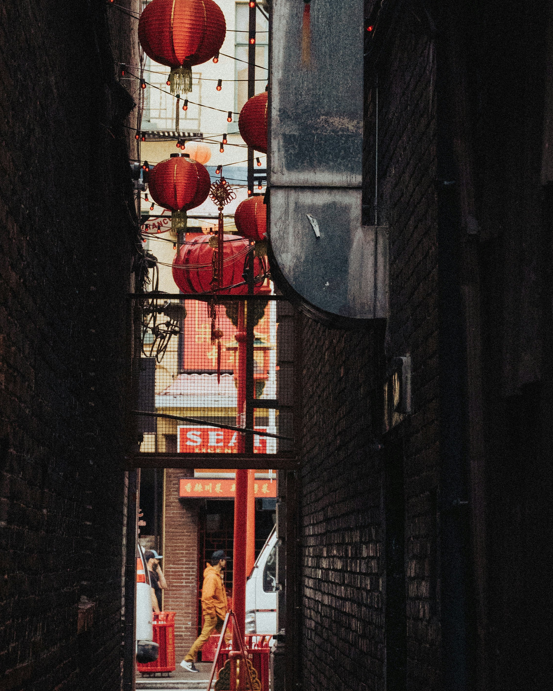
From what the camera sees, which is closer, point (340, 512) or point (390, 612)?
point (390, 612)

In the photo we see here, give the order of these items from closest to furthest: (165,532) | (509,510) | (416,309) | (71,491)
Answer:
(509,510) < (416,309) < (71,491) < (165,532)

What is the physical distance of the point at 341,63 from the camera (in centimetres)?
705

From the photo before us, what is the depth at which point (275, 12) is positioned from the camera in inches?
279

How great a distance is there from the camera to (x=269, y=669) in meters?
15.9

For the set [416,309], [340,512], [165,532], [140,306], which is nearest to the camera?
[416,309]

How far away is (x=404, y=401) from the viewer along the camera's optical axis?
6.09 m

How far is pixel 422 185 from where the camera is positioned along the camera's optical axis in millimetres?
5931

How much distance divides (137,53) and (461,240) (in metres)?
9.59

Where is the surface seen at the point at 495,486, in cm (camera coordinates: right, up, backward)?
(79, -51, -467)

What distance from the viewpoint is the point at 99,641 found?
9340 millimetres

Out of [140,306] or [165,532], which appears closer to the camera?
[140,306]

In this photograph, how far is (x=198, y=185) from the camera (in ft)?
37.1

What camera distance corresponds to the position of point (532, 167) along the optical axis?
166 inches

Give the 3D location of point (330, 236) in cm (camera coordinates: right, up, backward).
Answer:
(29, 59, -690)

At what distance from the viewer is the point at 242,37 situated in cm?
2789

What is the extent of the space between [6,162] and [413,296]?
2.31 metres

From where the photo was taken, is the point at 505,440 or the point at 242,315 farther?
the point at 242,315

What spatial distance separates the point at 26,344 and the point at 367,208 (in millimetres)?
3484

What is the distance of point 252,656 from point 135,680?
1891 millimetres

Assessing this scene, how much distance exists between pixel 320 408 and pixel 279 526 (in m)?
3.70

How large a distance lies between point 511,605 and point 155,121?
23.2 m

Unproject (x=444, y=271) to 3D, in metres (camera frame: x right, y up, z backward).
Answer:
(0.68, 0.30, -5.20)
